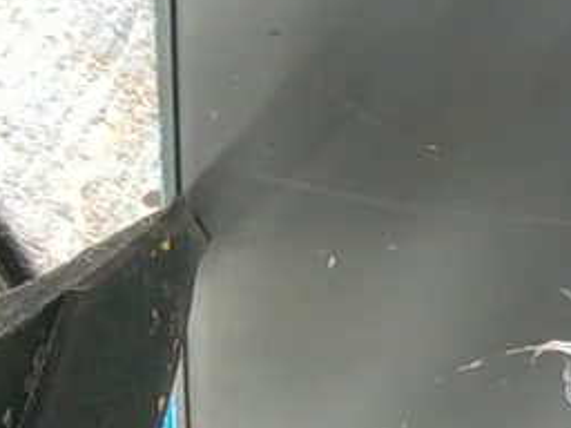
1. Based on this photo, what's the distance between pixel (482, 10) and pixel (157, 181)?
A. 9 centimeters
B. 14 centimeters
A
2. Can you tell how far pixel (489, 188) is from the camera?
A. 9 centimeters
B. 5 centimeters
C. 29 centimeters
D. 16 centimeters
D
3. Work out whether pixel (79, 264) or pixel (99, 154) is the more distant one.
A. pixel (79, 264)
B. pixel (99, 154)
B
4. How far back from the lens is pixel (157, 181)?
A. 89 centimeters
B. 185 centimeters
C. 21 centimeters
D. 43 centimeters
C
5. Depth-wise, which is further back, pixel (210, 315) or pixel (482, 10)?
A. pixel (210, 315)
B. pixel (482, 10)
A
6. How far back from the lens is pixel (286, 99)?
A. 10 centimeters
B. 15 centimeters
B
